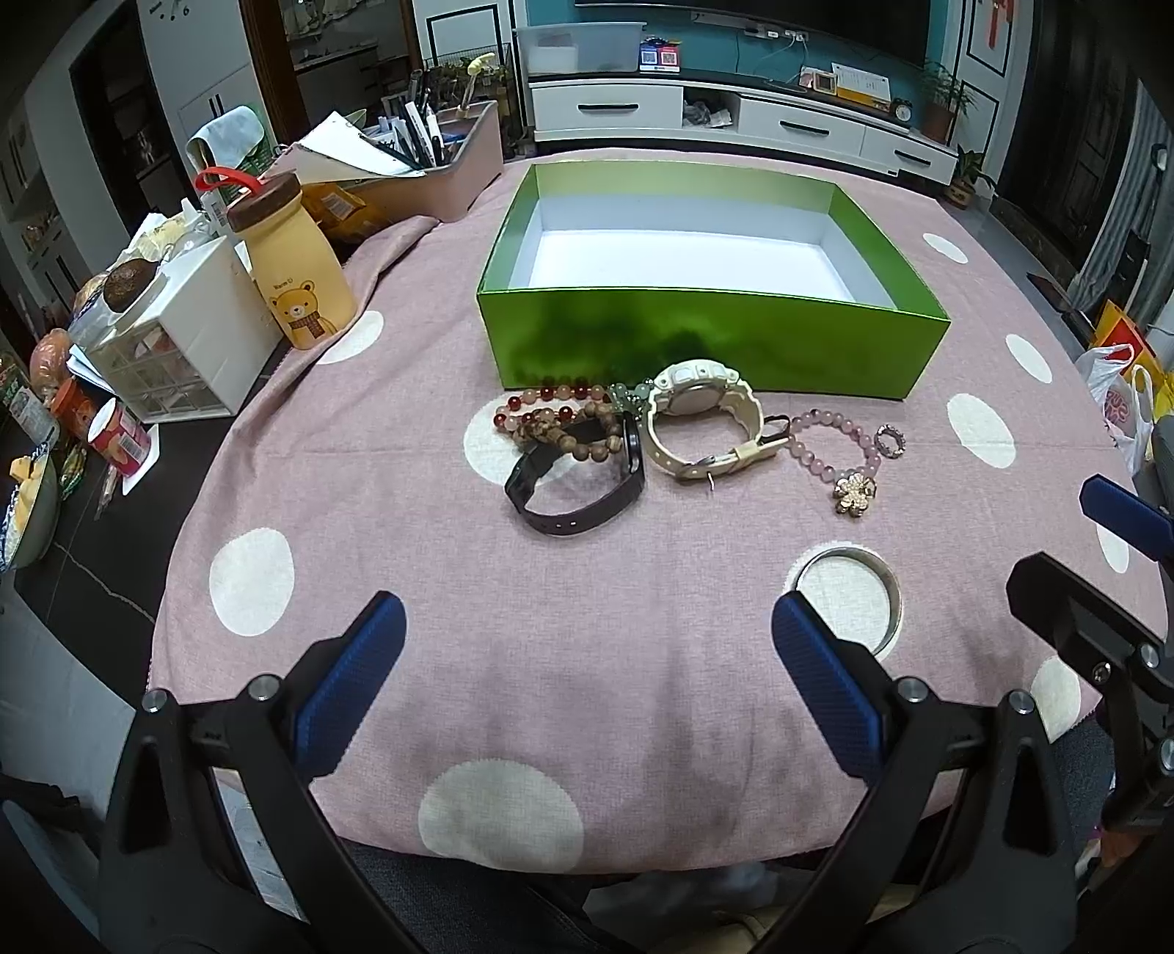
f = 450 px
### If a push sent the yellow bottle @ (303,286) sliding toward the cream watch @ (687,389), which direction would it head from the camera's viewpoint, right or left?
right

### Suppose someone pokes the yellow bottle @ (303,286) so it slides right in the picture; does it go away from the centre or toward the centre of the frame?
toward the centre

